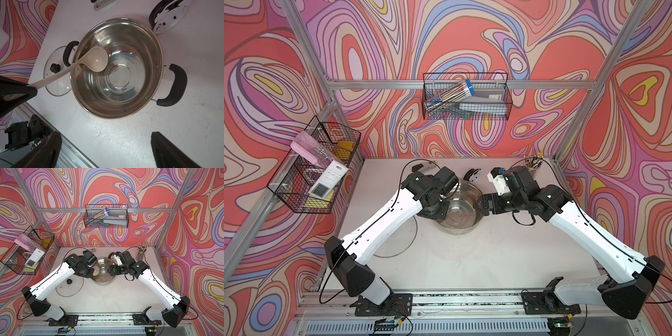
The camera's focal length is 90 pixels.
<question>Break down the path from the hand to the round black-and-white clock at (167, 17) into its three gripper-frame parts. I need it in inches. Roughly is fine. Use a full sentence.</question>
<answer>The round black-and-white clock at (167, 17) is 7 inches to the right, 5 inches up and 10 inches forward.</answer>
